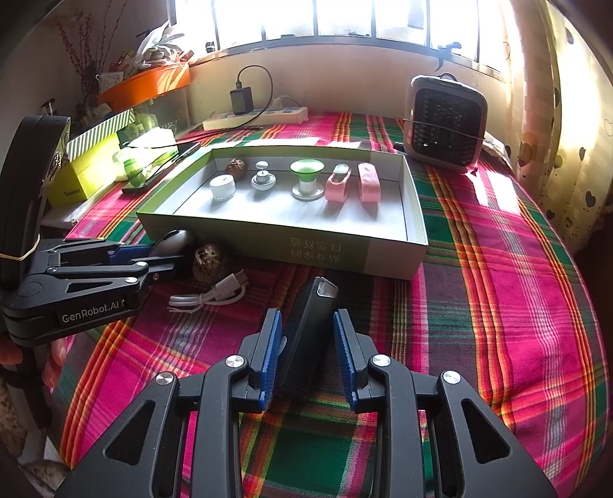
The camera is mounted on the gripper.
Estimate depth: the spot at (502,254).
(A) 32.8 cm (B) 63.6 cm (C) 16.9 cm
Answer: (C) 16.9 cm
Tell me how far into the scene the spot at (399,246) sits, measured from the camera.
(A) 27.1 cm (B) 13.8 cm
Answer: (B) 13.8 cm
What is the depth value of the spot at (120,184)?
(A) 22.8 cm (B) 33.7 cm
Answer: (B) 33.7 cm
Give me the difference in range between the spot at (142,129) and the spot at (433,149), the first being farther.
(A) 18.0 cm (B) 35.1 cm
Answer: (A) 18.0 cm
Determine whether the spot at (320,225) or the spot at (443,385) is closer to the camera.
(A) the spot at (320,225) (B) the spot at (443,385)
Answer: (B) the spot at (443,385)
